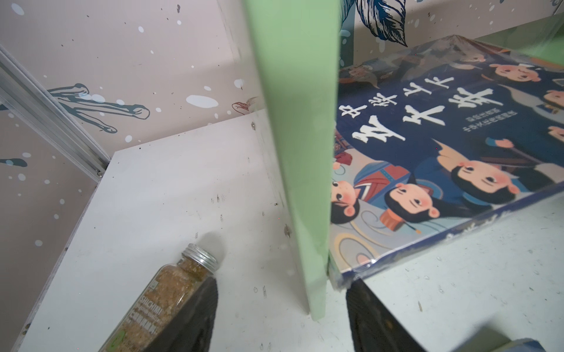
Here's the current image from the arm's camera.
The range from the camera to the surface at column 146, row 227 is 30.6 centimetres.
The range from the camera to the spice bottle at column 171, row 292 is 19.1 centimetres.
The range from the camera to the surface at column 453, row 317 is 18.8 centimetres.
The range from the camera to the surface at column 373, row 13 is 42.2 centimetres.
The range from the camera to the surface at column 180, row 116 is 45.5 centimetres.
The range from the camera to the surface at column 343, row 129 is 14.9 centimetres.
